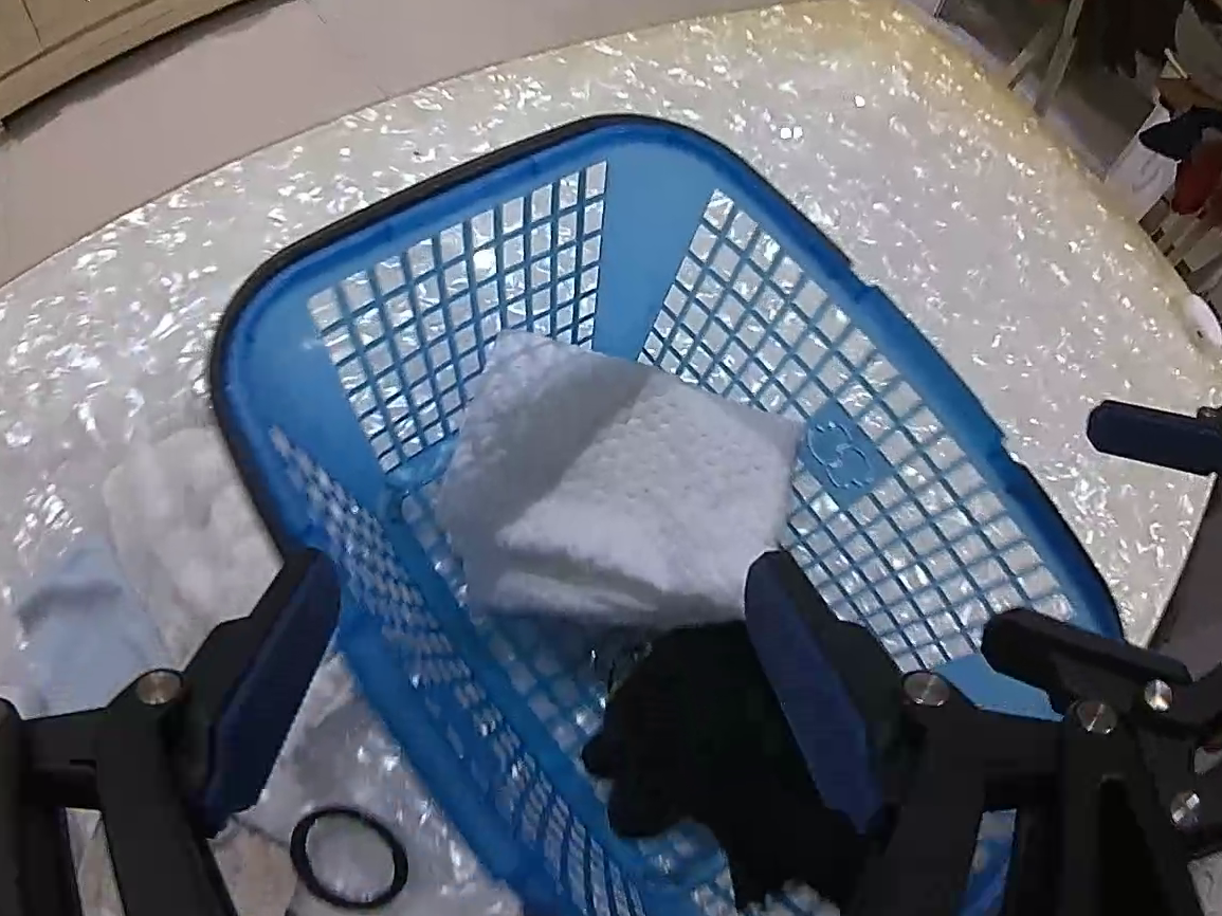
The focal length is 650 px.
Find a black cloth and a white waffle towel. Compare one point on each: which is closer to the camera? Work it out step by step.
Black cloth: at (729, 752), depth: about 16.2 cm
White waffle towel: at (623, 488), depth: about 22.4 cm
Depths: 16.2 < 22.4
Answer: black cloth
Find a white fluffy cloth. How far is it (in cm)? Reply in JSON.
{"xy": [179, 519], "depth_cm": 24.1}
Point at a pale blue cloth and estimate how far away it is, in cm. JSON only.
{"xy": [78, 625], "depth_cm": 22.9}
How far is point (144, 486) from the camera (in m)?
0.25
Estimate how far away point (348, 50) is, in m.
1.15
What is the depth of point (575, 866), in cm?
13.2
